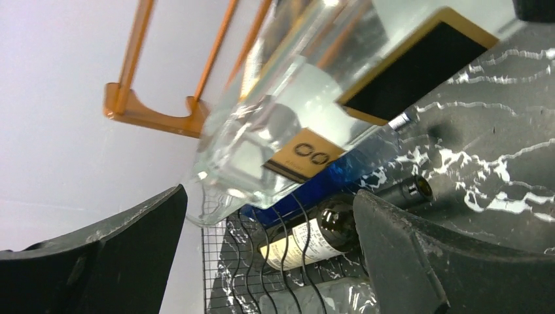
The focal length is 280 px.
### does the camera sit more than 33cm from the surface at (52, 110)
Yes

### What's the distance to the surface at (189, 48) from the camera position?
Approximately 61.9cm

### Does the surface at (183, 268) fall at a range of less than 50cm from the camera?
No

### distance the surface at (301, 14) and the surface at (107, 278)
Approximately 10.6cm

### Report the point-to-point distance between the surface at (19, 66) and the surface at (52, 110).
Approximately 8.2cm

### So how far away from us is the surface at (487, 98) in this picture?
Approximately 28.5cm

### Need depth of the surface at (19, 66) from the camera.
Approximately 47.6cm

